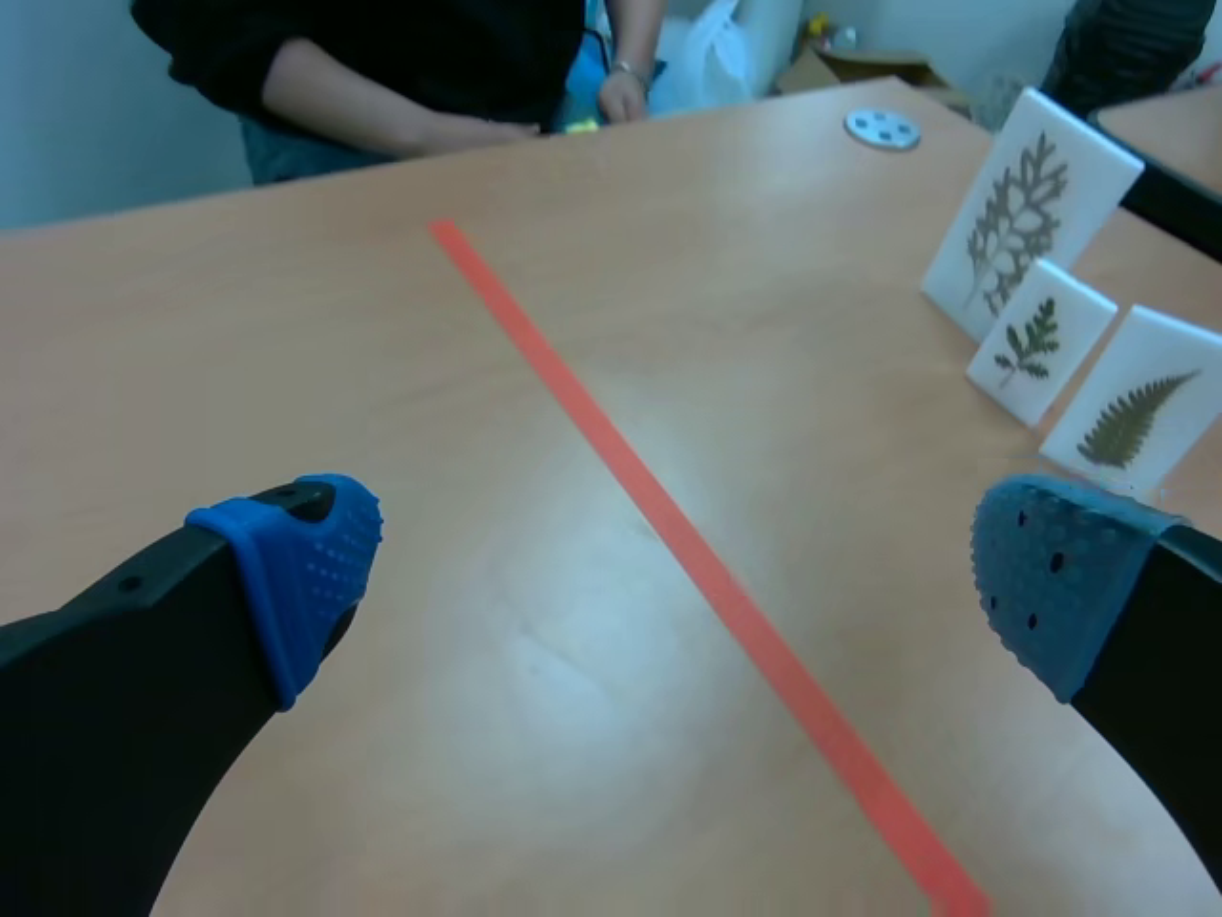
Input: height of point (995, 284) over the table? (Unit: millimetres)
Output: It's 39 millimetres up.
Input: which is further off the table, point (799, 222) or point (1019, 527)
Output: It's point (1019, 527).
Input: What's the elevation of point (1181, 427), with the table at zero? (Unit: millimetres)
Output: It's 53 millimetres up.
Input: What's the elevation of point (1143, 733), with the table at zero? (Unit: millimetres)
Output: It's 242 millimetres up.
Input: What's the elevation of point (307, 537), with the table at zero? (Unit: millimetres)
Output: It's 237 millimetres up.
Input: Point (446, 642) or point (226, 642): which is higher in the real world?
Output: Point (226, 642) is higher.
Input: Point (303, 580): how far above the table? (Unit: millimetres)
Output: It's 233 millimetres up.
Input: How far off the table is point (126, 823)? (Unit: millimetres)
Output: Its height is 239 millimetres.
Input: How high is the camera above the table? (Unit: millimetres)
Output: The camera is at 317 millimetres.
